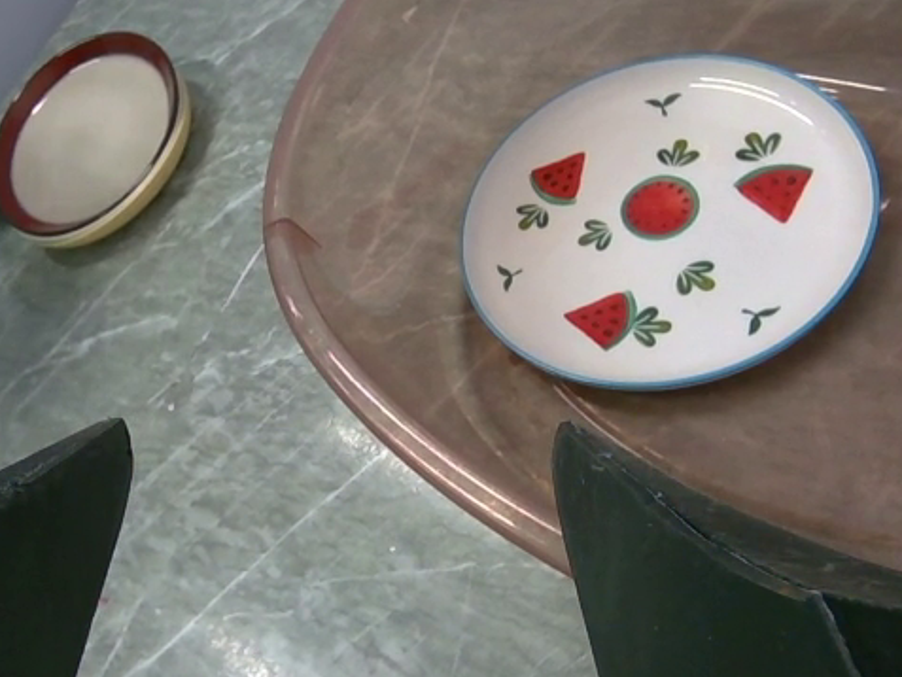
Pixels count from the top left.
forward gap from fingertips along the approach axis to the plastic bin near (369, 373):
3.2 inches
